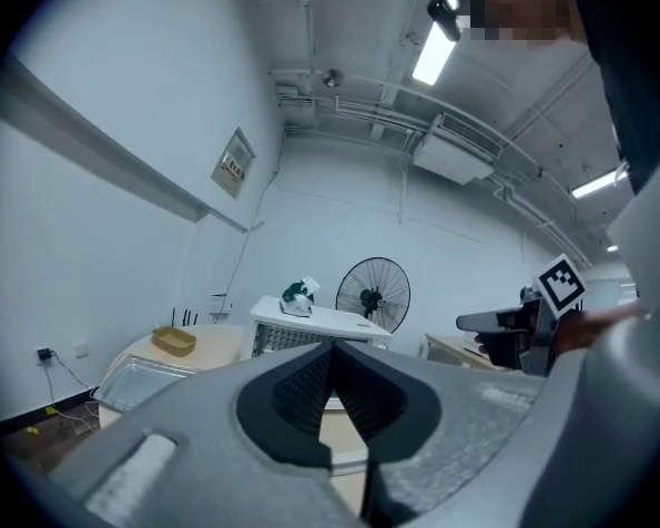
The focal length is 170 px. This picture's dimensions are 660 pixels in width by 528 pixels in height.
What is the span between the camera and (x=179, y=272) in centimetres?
113.5

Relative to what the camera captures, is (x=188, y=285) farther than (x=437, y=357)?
No

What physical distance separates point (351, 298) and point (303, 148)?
211.2 centimetres

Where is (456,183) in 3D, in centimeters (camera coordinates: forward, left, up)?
(201.8, -191.6, 121.6)

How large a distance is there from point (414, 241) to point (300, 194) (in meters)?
1.554

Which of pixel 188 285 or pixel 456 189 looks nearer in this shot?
pixel 188 285

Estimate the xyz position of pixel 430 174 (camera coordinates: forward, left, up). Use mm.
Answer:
(2021, -1459, 1293)

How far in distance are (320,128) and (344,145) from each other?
440mm

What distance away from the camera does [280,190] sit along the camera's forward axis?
6.561ft

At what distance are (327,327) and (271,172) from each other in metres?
2.219

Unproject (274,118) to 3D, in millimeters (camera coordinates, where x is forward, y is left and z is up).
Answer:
(1593, 687, 1775)

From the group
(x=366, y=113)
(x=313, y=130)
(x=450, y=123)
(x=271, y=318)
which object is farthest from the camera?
(x=313, y=130)

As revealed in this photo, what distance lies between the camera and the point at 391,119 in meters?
1.541

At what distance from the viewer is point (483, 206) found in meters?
1.990

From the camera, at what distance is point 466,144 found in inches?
51.58

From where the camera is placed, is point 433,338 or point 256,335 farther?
point 433,338

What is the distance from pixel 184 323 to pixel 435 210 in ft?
10.215

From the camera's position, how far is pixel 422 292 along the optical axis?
1894mm

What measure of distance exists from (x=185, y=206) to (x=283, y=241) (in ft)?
3.512

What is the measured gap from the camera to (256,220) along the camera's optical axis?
1.944 m

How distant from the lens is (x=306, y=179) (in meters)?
2.018

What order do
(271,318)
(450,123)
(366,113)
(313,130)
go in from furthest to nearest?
(313,130) → (366,113) → (450,123) → (271,318)

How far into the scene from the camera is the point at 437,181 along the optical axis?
6.609ft
